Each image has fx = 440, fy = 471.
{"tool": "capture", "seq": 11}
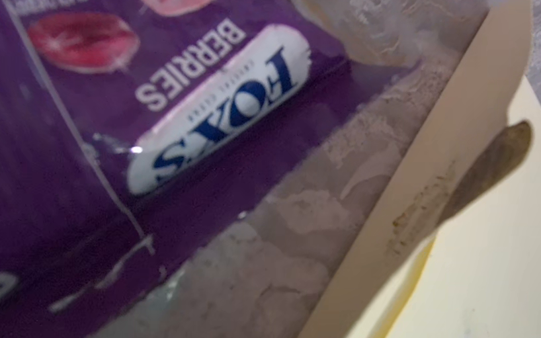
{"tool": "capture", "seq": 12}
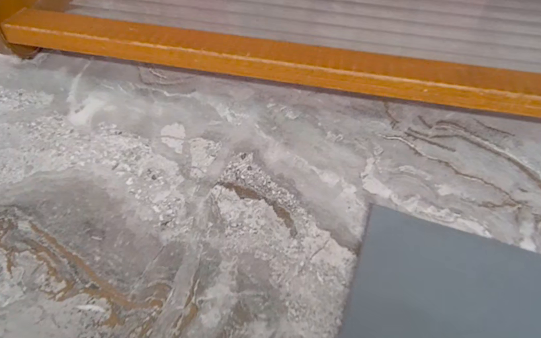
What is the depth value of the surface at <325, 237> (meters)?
0.170
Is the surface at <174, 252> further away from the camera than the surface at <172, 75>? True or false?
False
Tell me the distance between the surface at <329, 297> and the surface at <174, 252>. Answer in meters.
0.060
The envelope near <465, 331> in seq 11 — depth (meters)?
0.155
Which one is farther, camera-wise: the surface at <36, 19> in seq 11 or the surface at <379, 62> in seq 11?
surface at <379, 62> in seq 11
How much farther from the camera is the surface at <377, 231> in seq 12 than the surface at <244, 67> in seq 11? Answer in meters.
0.087
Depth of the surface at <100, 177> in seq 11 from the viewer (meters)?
0.068
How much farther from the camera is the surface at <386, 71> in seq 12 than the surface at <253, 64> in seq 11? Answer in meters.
0.101
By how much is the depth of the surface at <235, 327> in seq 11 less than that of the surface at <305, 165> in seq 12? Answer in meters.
0.075
